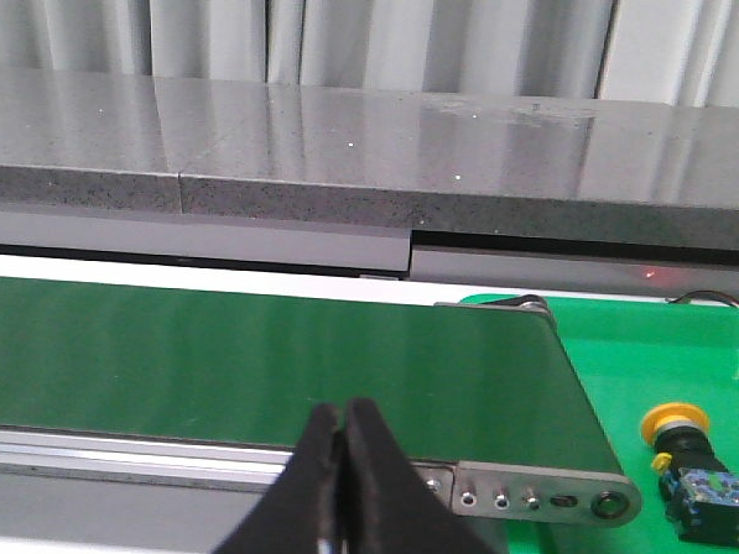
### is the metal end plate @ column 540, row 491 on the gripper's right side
yes

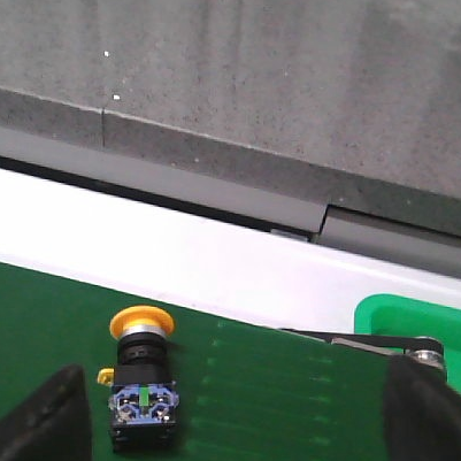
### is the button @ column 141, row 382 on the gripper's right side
no

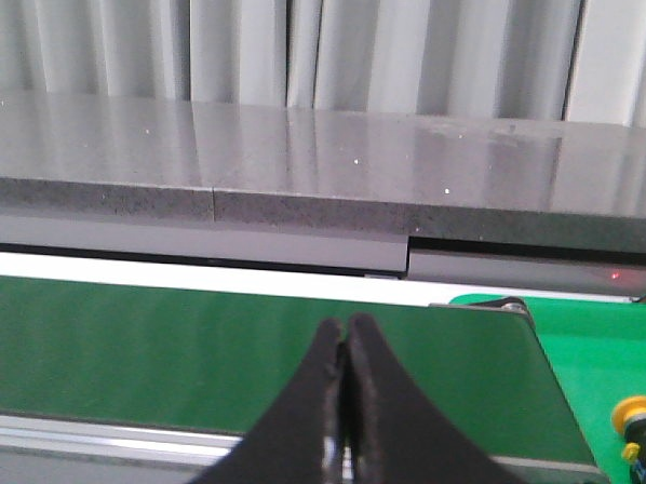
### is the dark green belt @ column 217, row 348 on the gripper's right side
no

